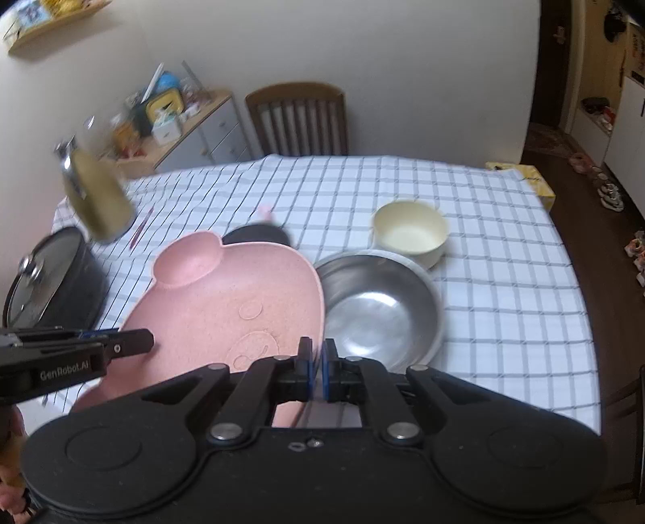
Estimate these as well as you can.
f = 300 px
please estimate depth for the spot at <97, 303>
Approximately 46.1 cm
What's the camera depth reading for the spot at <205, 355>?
Approximately 19.5 cm
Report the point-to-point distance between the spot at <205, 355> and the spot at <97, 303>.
Approximately 43.2 cm
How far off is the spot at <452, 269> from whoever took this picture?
Approximately 41.3 cm
